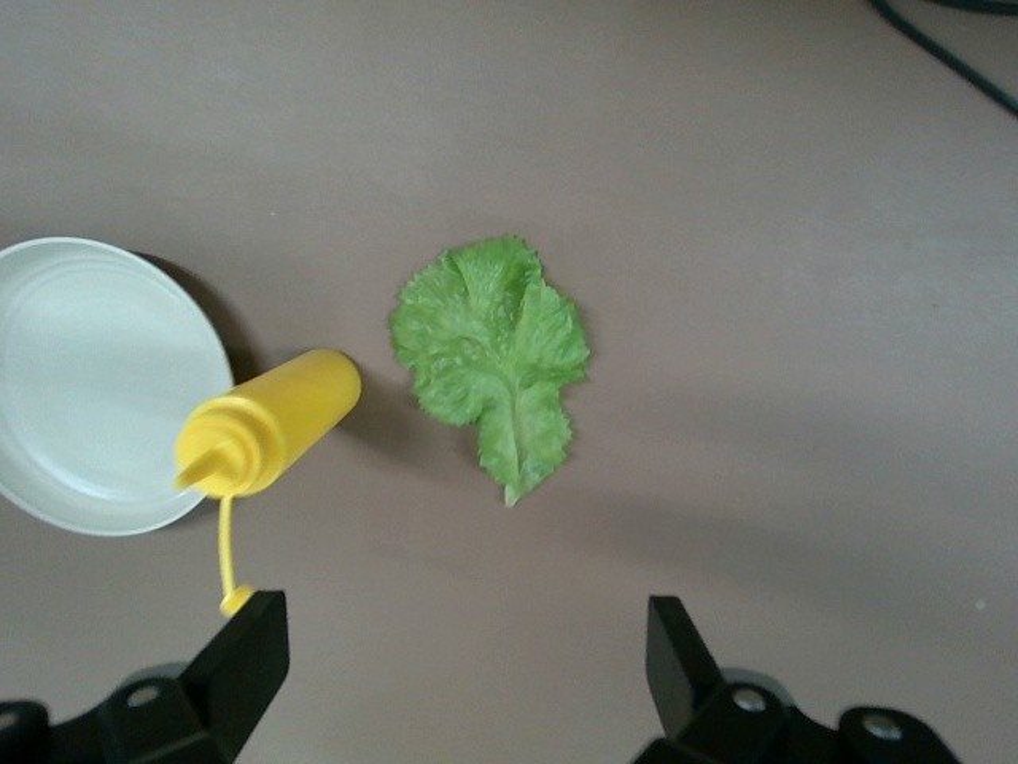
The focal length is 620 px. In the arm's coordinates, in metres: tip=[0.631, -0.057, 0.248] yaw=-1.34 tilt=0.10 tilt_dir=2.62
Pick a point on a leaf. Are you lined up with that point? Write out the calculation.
Leaf: pixel (493, 358)
Going straight down, the gripper lands at: (516, 411)
Offset right in the picture ≈ -0.014 m
Offset up in the picture ≈ 0.034 m
Picture right, in the arm's axes = (cos(yaw), sin(yaw)) = (cos(-1.34), sin(-1.34)) = (0.229, -0.973)
Picture up, in the arm's axes = (-sin(yaw), cos(yaw)) = (0.973, 0.229)
Move = offset right × picture right + offset up × picture up = -0.014 × (0.229, -0.973) + 0.034 × (0.973, 0.229) = (0.030, 0.021) m
New position = tip + move = (0.631, -0.057) + (0.030, 0.021) = (0.661, -0.036) m
Length of the move = √(0.030² + 0.021²) = 0.037 m
Lined up (within 0.02 m)? 0.037 ≥ 0.02, so no
